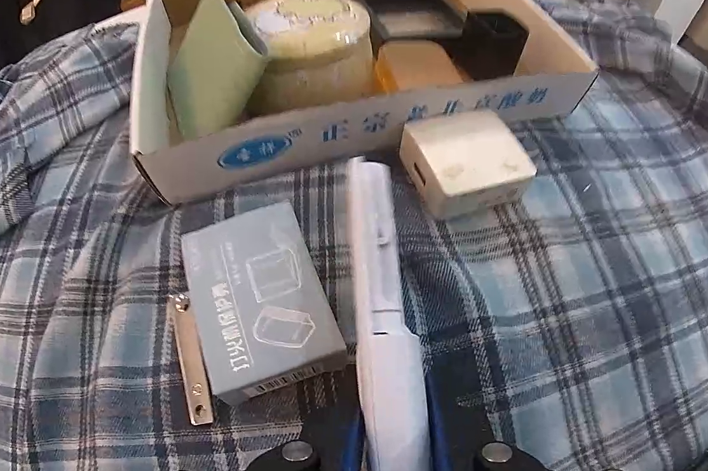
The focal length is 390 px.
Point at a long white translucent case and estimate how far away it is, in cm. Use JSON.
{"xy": [389, 355], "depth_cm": 9.6}
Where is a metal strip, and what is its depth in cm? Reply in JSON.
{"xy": [190, 362], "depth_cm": 12.8}
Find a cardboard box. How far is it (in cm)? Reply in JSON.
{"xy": [370, 133], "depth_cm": 16.3}
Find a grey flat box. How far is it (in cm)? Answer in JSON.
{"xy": [263, 292], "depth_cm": 12.6}
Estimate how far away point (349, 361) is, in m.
0.137
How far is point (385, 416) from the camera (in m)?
0.089
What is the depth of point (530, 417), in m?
0.136
